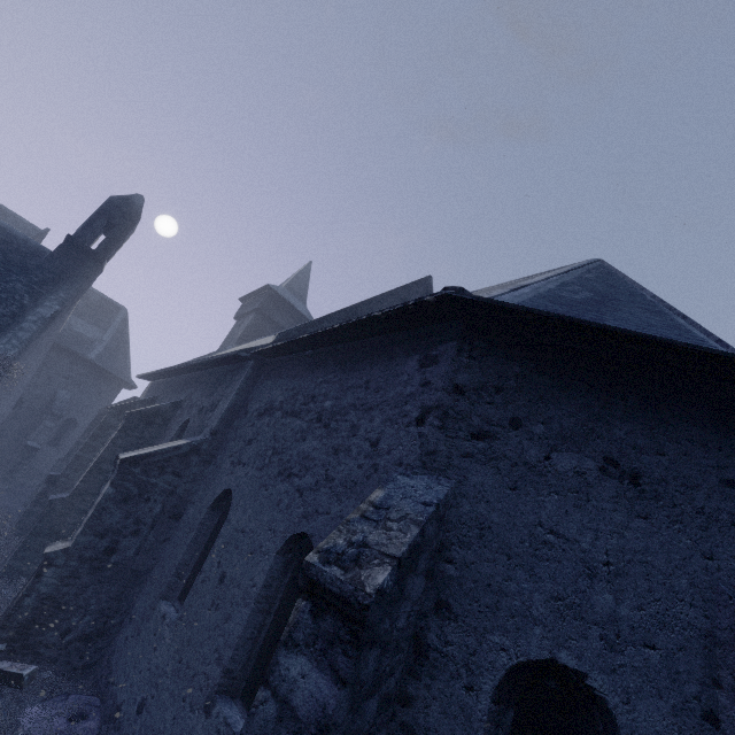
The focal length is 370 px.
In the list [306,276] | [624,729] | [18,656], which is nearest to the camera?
[624,729]

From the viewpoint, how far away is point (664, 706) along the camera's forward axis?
119 inches

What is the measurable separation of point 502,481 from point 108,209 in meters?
17.2

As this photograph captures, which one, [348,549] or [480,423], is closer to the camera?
[348,549]

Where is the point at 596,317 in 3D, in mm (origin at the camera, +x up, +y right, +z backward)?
(691, 3171, -5086)

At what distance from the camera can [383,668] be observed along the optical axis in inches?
114

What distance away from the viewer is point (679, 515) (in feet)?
11.9

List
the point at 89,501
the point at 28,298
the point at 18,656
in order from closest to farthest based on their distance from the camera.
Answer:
the point at 18,656, the point at 89,501, the point at 28,298

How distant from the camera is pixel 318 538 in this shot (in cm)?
459

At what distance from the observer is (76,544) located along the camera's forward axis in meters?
6.77

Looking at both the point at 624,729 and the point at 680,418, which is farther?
the point at 680,418

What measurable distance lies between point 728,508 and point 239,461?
284 inches

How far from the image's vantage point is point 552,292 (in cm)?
589

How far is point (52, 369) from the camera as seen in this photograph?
66.4ft

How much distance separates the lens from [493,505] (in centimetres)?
385

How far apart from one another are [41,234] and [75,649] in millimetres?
25954

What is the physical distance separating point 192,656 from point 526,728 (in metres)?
4.31

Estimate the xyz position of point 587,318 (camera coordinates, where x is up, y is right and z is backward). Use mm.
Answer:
(665, 2997, -5008)

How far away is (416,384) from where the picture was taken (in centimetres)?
490

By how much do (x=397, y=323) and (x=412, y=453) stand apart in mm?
2080

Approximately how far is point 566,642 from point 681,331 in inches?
166

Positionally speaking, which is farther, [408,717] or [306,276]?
[306,276]

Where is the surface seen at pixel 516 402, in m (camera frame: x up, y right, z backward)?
(-0.41, 1.75, -4.33)
